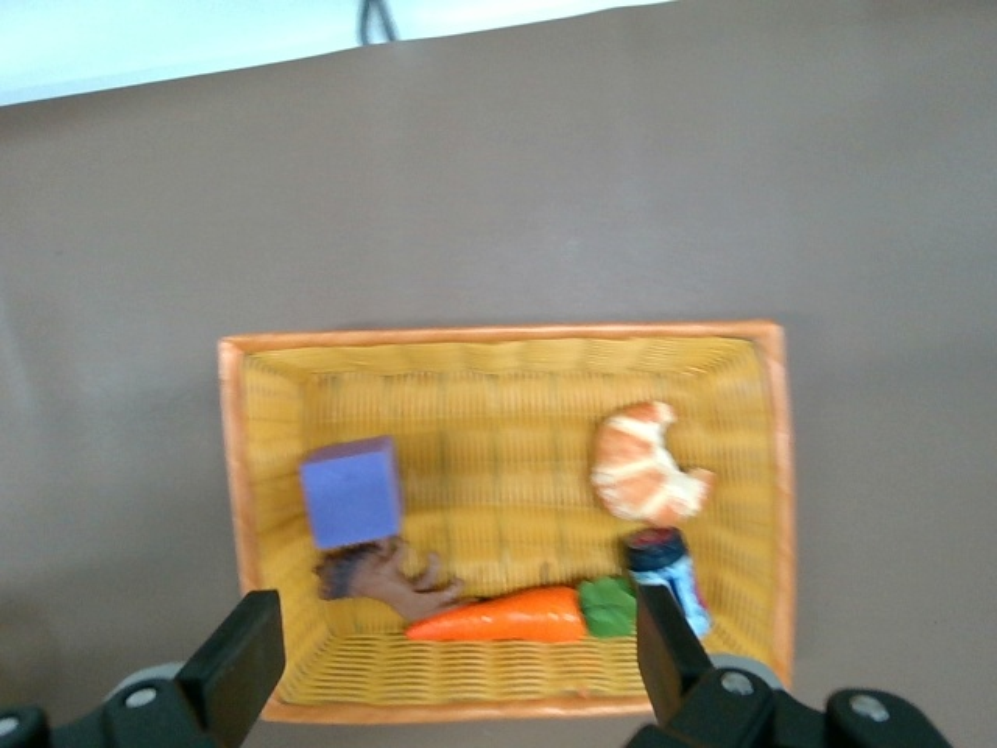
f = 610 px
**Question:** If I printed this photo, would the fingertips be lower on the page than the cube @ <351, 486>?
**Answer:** yep

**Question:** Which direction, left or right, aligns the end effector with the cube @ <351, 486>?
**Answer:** left

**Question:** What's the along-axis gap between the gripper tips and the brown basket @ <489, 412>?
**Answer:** approx. 0.328 m

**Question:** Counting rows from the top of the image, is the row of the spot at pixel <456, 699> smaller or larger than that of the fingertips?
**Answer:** larger

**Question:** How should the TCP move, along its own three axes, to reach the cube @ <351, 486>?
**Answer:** 0.094 m to the left; 0.049 m down; 0.261 m forward

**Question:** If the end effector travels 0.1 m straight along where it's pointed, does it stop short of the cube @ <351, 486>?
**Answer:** yep

